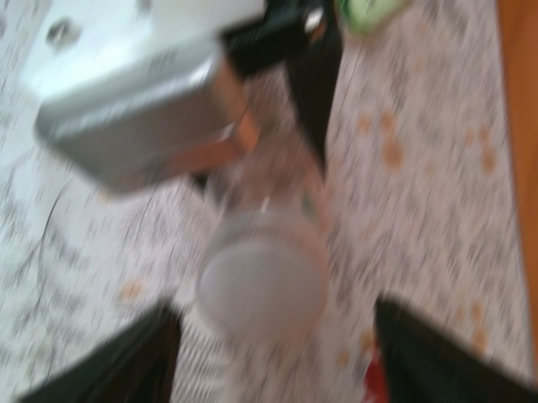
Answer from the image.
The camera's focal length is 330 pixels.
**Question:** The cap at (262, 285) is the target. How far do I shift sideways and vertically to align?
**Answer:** left by 4 mm, up by 11 mm

